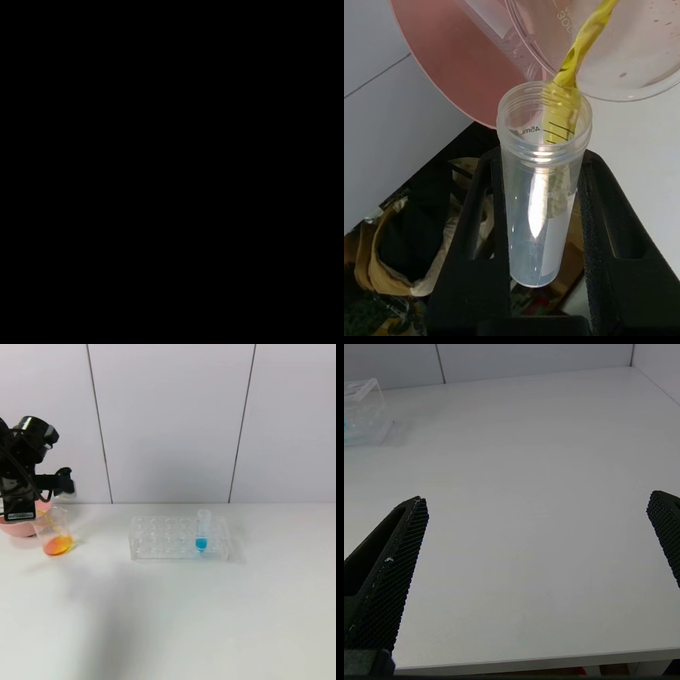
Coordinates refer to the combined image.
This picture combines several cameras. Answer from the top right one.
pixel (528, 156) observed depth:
0.105 m.
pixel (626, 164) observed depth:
0.316 m.
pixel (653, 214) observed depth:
0.341 m.
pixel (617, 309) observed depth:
0.067 m.
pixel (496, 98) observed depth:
0.284 m.
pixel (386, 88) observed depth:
0.439 m.
